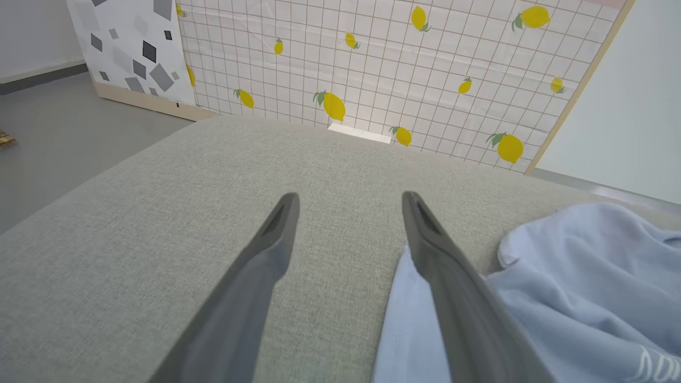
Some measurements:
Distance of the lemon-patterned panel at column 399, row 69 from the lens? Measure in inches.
Looks like 30.5 inches.
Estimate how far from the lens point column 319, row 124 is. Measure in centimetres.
Roughly 94.5 centimetres.
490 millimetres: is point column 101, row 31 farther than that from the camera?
yep
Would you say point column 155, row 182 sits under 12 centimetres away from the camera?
nope
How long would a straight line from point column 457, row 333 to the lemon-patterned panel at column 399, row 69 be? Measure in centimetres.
Just about 82.2 centimetres.
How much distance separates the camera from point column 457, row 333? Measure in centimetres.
I'd estimate 6.1 centimetres.
